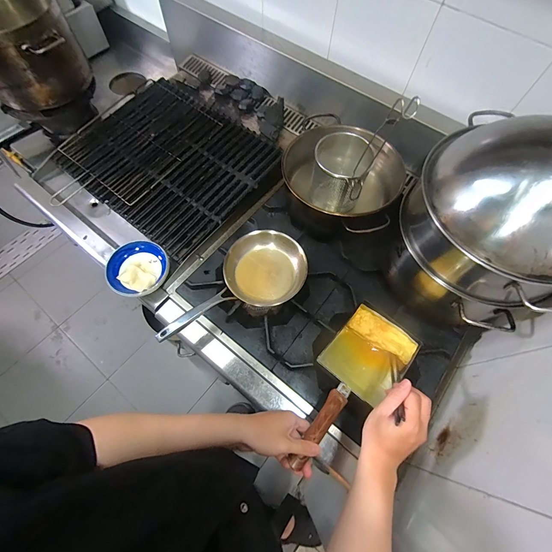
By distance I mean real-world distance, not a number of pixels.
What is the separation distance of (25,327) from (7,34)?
137.5 centimetres

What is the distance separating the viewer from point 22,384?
4.980 ft

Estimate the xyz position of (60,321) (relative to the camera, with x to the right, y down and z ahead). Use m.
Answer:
(-1.202, 0.254, 1.630)

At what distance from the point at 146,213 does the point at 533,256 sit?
2.822ft

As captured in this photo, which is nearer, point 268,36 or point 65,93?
point 268,36

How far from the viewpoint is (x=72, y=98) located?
1091 millimetres

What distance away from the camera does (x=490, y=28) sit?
0.62 metres

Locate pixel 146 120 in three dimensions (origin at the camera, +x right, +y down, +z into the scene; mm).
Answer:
(-432, -520, 974)

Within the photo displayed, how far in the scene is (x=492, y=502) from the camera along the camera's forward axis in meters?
0.38

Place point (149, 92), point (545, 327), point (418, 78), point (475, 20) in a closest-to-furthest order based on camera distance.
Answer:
point (545, 327), point (475, 20), point (418, 78), point (149, 92)

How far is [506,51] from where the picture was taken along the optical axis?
2.066 feet

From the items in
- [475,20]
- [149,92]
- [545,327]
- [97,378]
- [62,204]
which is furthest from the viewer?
[97,378]

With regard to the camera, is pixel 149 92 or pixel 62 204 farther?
pixel 149 92

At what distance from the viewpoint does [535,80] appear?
2.037ft

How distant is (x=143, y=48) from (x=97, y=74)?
0.876ft

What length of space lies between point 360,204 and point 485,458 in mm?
608

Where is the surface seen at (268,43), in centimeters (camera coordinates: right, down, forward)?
(-2.2, -71.6, 89.7)

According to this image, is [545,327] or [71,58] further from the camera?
[71,58]

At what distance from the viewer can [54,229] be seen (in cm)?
189.0

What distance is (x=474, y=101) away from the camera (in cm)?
72.1

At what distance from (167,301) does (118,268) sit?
0.15 m

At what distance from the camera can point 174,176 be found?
0.87 meters

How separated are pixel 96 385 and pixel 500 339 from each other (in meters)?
1.69
